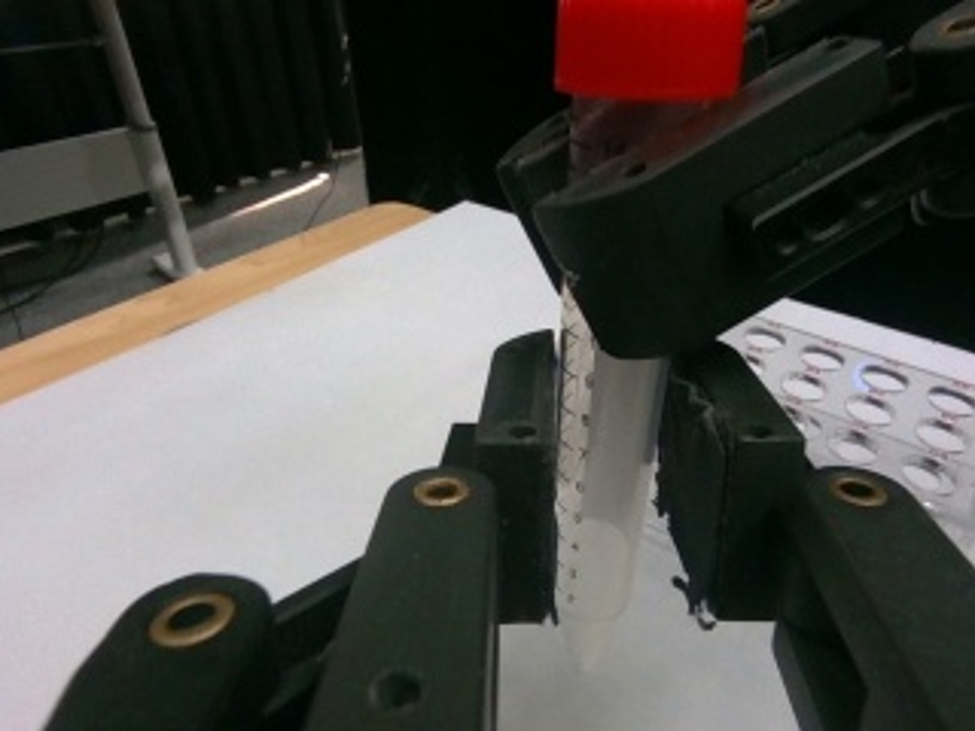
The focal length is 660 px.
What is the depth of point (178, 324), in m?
0.439
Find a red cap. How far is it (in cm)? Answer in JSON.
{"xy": [644, 50], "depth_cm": 6.9}
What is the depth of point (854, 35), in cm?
11.2
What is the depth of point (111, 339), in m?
0.421
